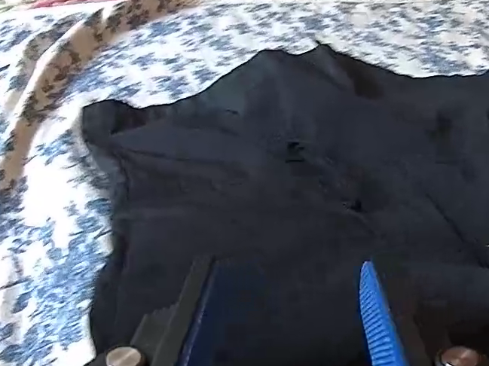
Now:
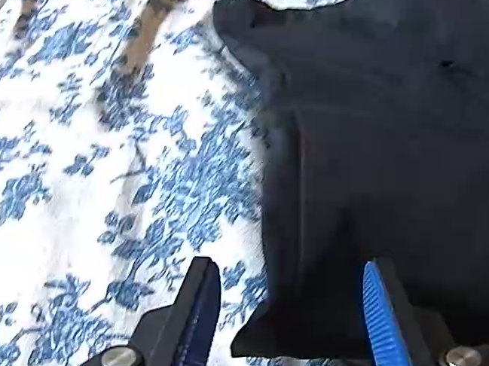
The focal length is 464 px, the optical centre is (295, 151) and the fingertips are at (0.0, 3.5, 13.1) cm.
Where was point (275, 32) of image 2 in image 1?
[133, 134]
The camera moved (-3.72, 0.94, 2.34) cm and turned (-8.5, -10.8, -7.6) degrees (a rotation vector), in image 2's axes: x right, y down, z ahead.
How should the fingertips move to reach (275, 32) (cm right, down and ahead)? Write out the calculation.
Same point in image 1: (133, 134)
Lens distortion: too large to triangulate
Depth ≈ 32.3 cm
Right of the camera ≈ -1.4 cm
Down from the camera ≈ -8.6 cm
From the fingertips = (right, down, depth) − fingertips = (-1.4, -8.6, 32.3) − (0.0, 3.5, 13.1) = (-1.4, -12.1, 19.2) cm
Would closing now pinch that exact spot? no
